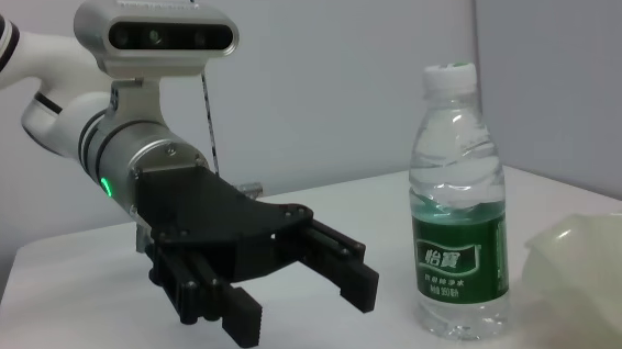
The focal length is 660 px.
**Question:** For a two-finger grasp, how wide is the bottle at 457,178 (centimetres)?
**Answer:** ~5.6 cm

